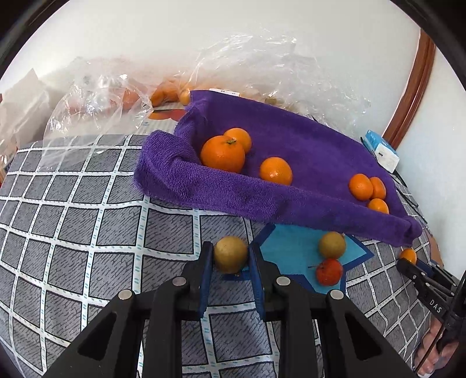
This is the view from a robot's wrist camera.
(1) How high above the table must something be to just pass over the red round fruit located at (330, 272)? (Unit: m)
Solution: 0.018 m
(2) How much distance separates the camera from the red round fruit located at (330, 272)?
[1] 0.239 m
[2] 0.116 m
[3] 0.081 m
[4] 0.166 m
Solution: 2
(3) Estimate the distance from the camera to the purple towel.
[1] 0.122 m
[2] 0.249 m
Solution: 2
